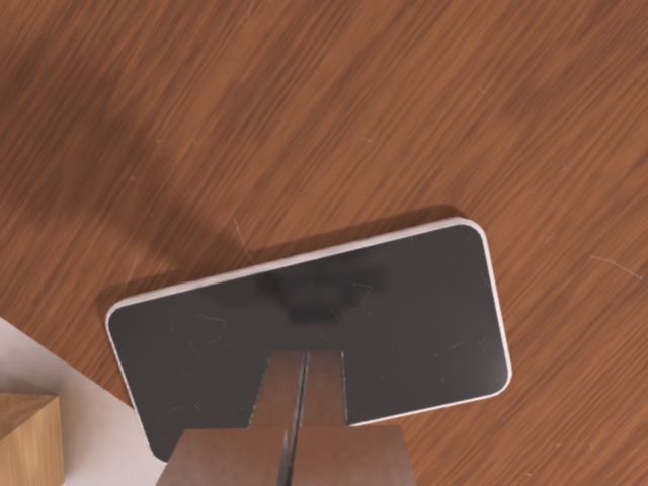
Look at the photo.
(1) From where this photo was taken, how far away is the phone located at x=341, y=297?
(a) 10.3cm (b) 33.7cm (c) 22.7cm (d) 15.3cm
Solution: (d) 15.3cm
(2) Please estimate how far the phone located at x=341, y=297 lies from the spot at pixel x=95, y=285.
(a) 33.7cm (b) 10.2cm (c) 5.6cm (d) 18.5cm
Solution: (b) 10.2cm
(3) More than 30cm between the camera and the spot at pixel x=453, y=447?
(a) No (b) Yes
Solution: (a) No
